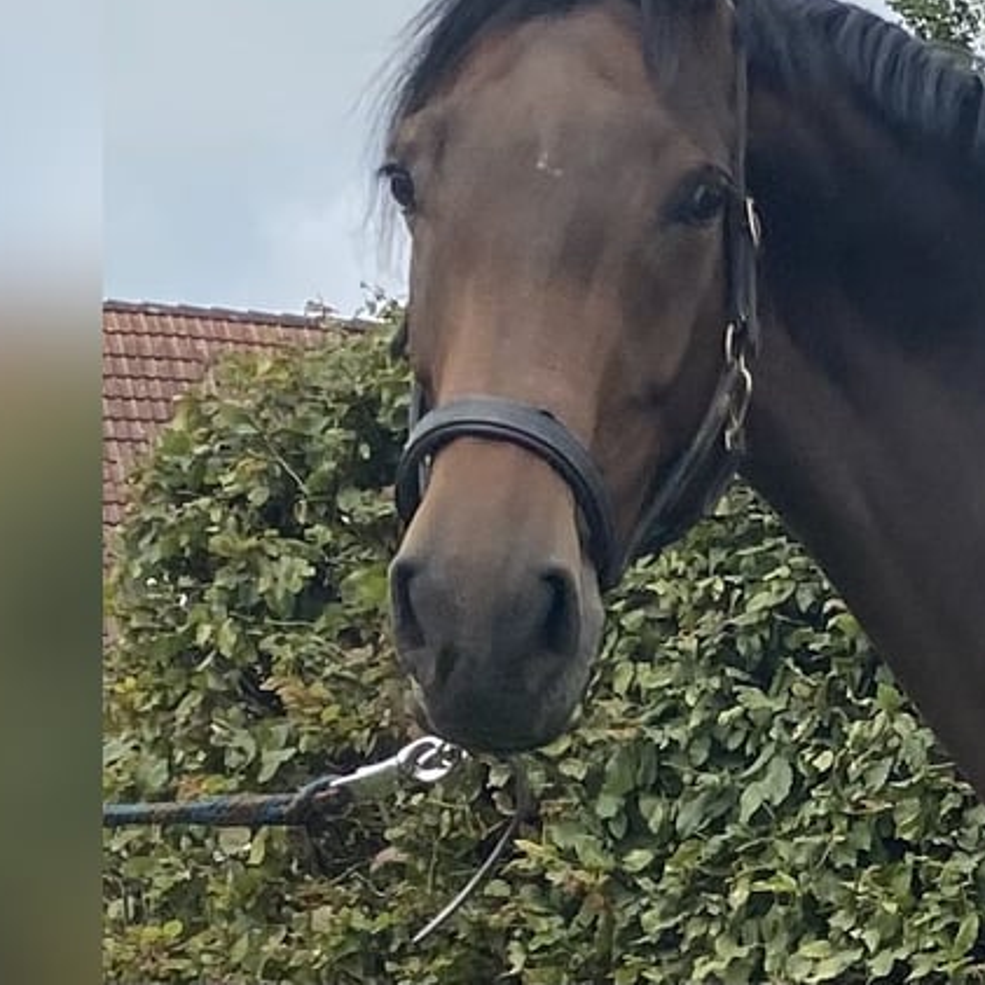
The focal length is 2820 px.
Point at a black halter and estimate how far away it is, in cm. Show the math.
Position in the image: (569, 450)
Endpoints: (405, 520), (756, 324)
Apparent span = √((756 - 405)² + (520 - 324)²) = 402 px
True span ≈ 32.0 cm
Depth = focal length · true span / apparent span = 2820 · 32.0 / 402 = 224.5 cm
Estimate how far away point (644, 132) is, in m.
2.22
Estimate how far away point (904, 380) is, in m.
2.32
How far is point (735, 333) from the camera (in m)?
2.25
